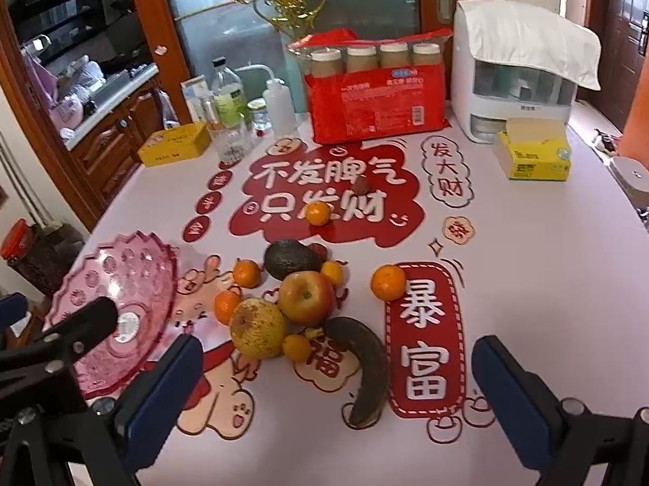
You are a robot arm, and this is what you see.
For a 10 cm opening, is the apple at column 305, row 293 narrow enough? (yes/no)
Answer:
yes
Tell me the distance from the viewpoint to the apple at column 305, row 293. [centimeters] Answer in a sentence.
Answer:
Measured from the camera, the apple at column 305, row 293 is 37.0 cm away.
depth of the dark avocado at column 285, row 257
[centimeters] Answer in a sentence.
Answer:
The dark avocado at column 285, row 257 appears at a camera distance of 41.2 cm.
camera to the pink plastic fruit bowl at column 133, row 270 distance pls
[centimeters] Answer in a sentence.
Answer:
The camera sees the pink plastic fruit bowl at column 133, row 270 at a depth of 45.4 cm.
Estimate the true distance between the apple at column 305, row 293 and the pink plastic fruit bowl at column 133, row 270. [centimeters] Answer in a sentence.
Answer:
As the crow flies, the apple at column 305, row 293 to the pink plastic fruit bowl at column 133, row 270 is 31.3 cm.
